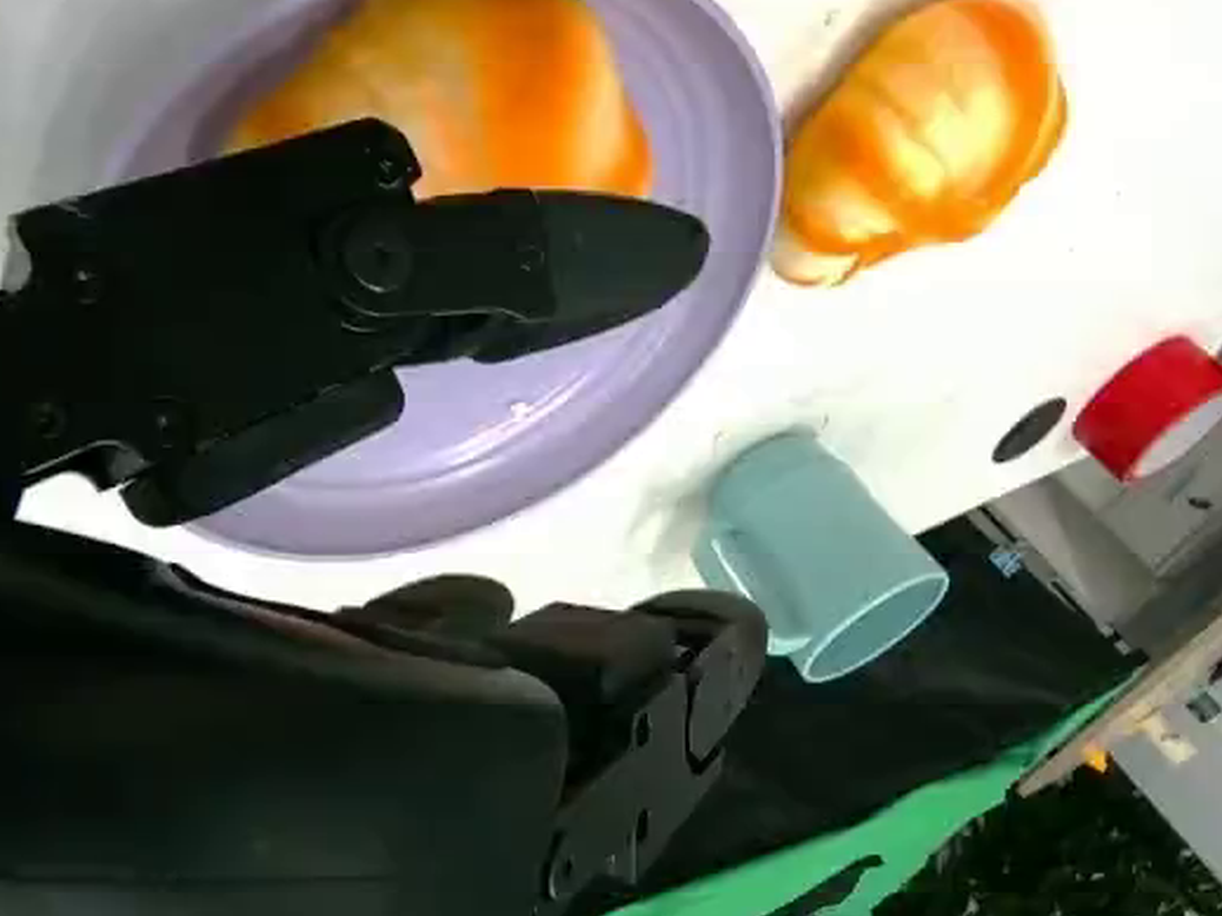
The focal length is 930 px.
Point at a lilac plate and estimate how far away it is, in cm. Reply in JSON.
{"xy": [488, 436], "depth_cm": 31.3}
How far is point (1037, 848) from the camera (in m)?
3.429
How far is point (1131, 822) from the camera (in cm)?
321.0
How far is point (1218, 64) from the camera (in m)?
0.386
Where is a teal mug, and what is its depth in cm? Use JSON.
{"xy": [799, 538], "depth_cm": 41.4}
